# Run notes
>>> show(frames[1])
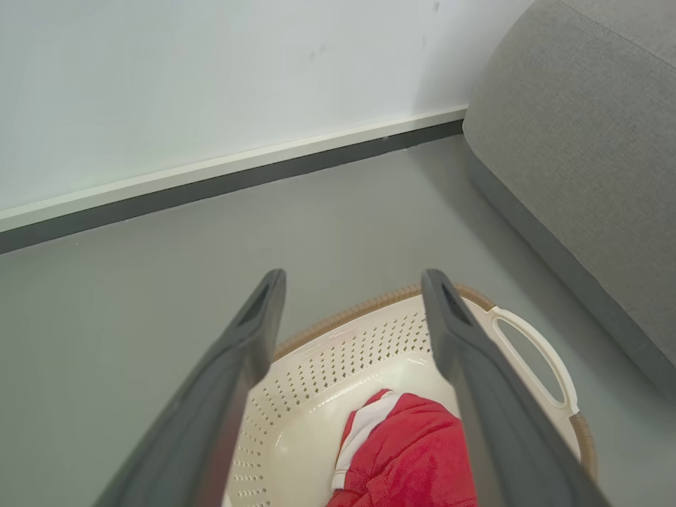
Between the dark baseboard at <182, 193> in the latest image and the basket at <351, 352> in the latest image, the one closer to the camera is the basket.
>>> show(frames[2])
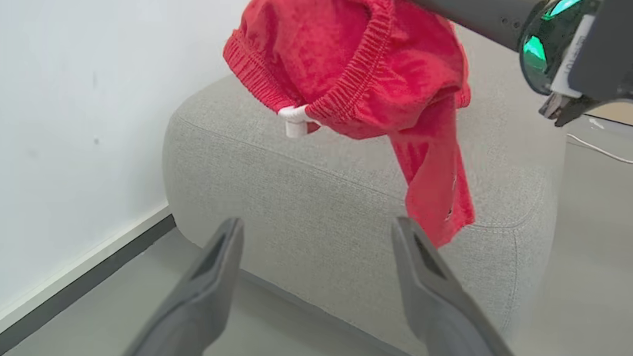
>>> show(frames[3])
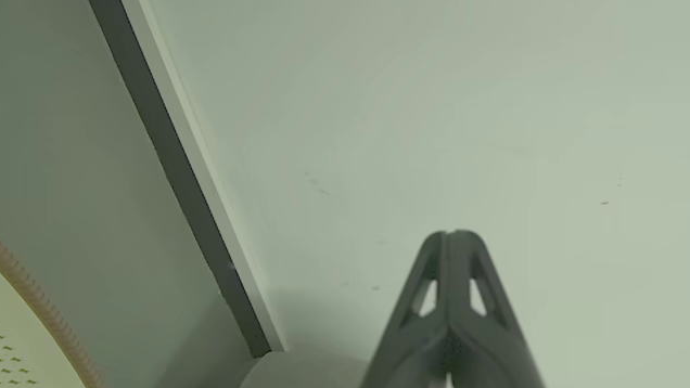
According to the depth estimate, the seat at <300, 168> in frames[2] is 459mm from the camera.
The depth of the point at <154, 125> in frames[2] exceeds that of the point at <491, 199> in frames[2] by 296mm.
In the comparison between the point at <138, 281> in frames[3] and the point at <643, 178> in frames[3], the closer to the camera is the point at <643, 178> in frames[3].
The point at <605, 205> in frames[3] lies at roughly 628mm from the camera.
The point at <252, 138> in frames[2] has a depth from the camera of 491mm.
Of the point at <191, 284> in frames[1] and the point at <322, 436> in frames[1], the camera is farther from the point at <191, 284> in frames[1].
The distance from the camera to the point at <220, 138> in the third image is 715mm.
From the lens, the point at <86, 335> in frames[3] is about 639mm away.
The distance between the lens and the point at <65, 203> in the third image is 633mm.
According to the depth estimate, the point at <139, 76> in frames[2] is 636mm from the camera.
